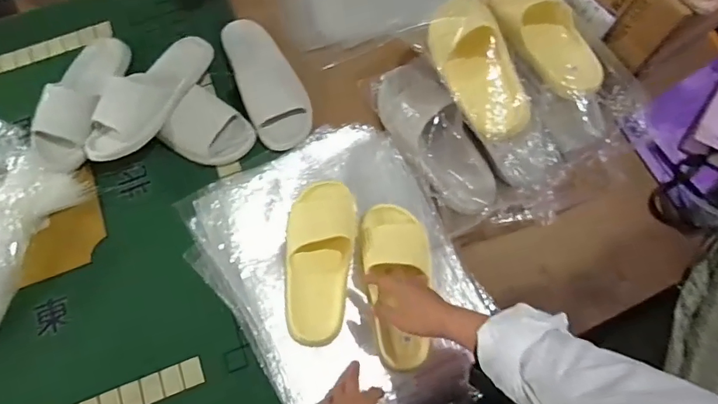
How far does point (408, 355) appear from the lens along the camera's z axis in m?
0.650

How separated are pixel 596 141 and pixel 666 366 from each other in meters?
0.359

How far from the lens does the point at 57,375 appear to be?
0.673 m

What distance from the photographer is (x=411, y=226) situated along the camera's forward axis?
0.699 metres

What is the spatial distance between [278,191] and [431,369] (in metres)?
0.352

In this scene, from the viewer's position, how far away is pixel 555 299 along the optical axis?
2.352ft

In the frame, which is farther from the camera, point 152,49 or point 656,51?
point 152,49

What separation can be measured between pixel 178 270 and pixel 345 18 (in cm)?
67.9

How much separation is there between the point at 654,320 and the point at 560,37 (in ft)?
1.547

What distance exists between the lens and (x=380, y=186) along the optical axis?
76.0 cm

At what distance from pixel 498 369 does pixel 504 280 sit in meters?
0.293

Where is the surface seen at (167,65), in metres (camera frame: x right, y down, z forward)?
(-0.317, -0.225, 0.758)

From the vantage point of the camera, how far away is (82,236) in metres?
0.741

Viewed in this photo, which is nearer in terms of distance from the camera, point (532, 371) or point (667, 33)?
point (532, 371)

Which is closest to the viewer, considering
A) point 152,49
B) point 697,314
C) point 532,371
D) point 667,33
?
point 532,371

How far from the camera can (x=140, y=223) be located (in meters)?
0.752

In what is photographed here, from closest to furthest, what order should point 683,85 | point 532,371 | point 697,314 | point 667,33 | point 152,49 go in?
point 532,371 → point 667,33 → point 697,314 → point 683,85 → point 152,49

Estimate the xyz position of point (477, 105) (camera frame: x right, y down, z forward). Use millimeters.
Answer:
(171, -138, 659)

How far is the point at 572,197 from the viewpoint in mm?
752

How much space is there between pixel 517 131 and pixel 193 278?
53.8 cm

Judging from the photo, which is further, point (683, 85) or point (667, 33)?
point (683, 85)

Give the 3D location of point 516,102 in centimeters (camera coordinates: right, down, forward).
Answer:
(21.6, -13.6, 62.6)

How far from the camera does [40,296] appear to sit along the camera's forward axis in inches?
28.00
